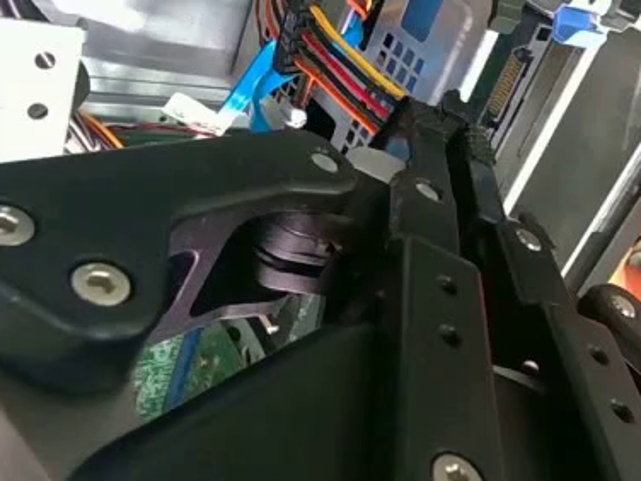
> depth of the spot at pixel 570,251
Roughly 26.3 centimetres.
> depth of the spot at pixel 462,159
Roughly 14.4 centimetres.
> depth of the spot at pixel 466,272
Roughly 9.6 centimetres.
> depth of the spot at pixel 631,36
Roughly 24.3 centimetres.
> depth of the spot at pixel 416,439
Roughly 6.6 centimetres.
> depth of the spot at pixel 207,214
Roughly 9.2 centimetres.
